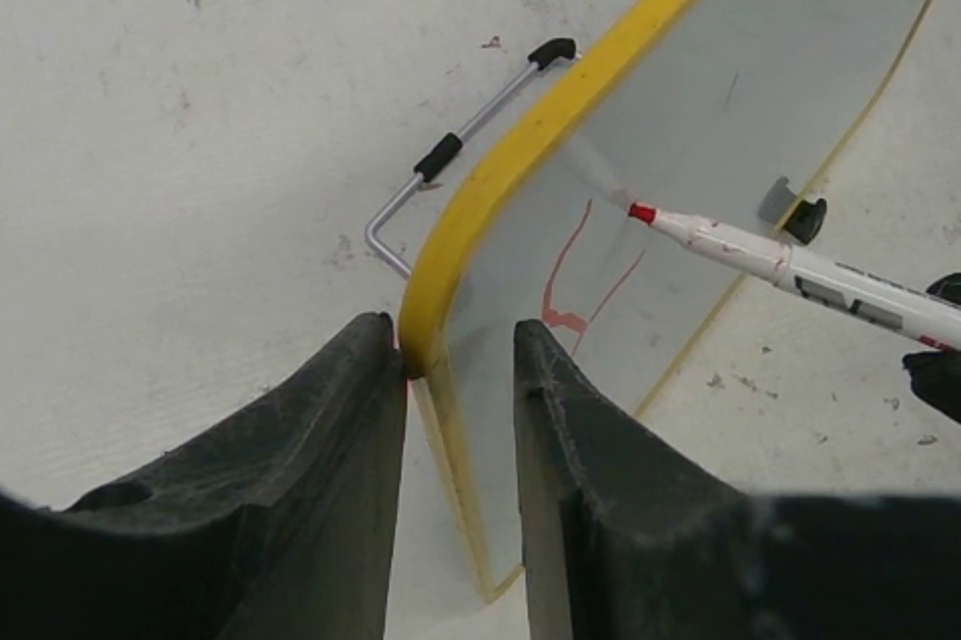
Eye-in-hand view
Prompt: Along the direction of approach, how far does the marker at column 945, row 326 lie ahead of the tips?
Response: Around 2.0 cm

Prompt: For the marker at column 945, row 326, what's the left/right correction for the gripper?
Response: Right: 10.2 cm

